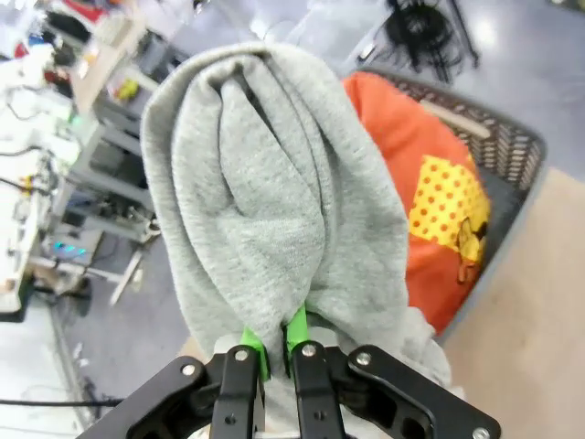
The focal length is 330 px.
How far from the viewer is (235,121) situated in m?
0.10

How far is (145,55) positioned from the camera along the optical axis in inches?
93.33

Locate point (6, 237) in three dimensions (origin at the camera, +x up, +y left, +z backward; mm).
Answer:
(-58, 1793, -1530)

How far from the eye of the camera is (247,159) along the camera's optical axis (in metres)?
0.10

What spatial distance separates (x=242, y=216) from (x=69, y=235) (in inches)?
110.41

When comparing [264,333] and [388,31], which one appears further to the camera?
[388,31]

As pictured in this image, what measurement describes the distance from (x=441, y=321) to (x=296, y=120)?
28.1cm

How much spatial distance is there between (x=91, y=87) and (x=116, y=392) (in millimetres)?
2011

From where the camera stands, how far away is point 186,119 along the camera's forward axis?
101 millimetres

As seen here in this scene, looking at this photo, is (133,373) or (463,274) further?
(133,373)

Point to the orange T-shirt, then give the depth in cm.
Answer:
(430, 210), 27.3 cm

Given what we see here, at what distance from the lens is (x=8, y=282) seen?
4.951ft

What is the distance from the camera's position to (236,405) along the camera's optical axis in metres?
0.08

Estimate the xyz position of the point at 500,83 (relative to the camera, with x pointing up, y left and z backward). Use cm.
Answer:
(63.0, -90.7, -115.7)

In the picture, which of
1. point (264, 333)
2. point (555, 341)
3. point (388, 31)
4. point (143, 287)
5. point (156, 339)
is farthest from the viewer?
point (143, 287)

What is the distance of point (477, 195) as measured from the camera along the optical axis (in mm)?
285

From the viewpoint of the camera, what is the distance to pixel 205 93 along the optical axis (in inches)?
3.90

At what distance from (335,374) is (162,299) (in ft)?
6.62
